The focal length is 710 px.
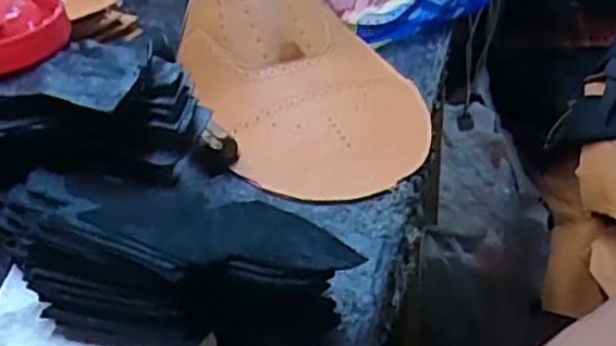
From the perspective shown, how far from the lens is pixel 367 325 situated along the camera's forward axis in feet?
1.375

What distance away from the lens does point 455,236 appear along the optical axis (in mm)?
1188

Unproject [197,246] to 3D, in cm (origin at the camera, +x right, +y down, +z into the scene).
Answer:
(-5.8, 4.0, 38.6)

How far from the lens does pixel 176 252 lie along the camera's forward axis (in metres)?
0.372

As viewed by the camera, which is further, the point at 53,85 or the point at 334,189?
the point at 334,189

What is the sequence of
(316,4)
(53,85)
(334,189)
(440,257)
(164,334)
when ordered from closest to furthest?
(164,334), (53,85), (334,189), (316,4), (440,257)

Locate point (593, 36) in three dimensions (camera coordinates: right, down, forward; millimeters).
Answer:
(708, -337, 1725)

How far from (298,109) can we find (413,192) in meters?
0.120

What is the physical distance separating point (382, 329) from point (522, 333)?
0.836m

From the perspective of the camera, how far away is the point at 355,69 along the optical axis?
2.027 feet

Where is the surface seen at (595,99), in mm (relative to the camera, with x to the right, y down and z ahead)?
(400, -102, 959)

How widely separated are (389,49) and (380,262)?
1.012 feet

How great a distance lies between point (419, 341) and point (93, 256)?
87.3 centimetres

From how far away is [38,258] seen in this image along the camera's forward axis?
1.292 feet

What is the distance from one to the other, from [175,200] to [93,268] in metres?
0.076

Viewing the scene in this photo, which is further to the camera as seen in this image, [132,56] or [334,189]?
[334,189]

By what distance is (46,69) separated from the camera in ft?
1.565

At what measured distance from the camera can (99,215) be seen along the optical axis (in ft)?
1.305

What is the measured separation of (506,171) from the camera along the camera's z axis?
131.2 cm

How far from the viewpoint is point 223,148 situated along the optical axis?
54.9 centimetres

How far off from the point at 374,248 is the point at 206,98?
225 mm

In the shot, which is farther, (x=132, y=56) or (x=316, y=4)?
(x=316, y=4)

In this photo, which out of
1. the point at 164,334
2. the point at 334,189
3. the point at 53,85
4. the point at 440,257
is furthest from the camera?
the point at 440,257
